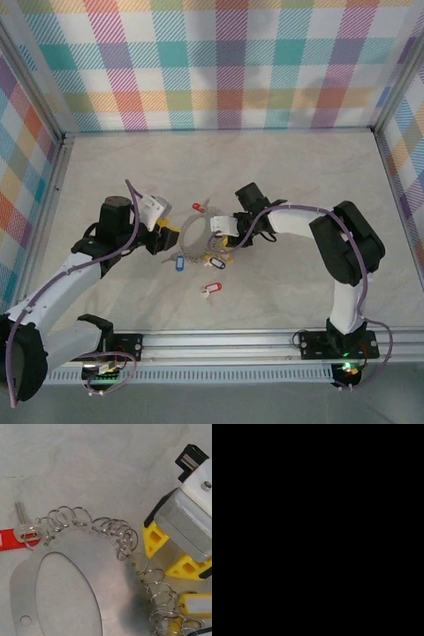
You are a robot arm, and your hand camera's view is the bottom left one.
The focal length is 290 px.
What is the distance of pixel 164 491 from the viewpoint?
0.344m

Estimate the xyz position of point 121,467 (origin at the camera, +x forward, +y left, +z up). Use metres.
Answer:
(0.357, -0.018, 0.073)

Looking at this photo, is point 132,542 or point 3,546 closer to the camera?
point 3,546

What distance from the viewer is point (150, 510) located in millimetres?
324

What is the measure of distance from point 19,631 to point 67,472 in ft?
0.607

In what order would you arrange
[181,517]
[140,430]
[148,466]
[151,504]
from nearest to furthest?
[181,517]
[151,504]
[148,466]
[140,430]

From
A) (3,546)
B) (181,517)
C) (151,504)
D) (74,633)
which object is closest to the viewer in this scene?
(181,517)

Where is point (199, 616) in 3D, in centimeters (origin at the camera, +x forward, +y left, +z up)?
(25.7, -8.5, -7.9)

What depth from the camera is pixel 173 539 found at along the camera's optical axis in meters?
0.180

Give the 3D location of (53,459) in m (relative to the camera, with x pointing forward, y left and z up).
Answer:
(0.349, 0.061, 0.081)

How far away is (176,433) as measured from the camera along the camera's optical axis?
41.2cm

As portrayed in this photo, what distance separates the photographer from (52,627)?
0.772 feet

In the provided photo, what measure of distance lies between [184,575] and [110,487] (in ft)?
0.438

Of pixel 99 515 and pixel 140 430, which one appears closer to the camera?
pixel 99 515

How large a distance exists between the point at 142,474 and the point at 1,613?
0.727 ft

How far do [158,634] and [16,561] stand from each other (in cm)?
14.2

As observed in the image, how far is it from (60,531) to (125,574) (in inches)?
3.01

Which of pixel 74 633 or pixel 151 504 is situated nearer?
pixel 74 633

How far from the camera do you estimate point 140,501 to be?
1.081ft

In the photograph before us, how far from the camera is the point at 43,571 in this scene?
0.264 metres

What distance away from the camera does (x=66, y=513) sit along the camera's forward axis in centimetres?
30.5

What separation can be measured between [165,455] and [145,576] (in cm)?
18.1

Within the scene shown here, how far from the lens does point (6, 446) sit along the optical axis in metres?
0.352
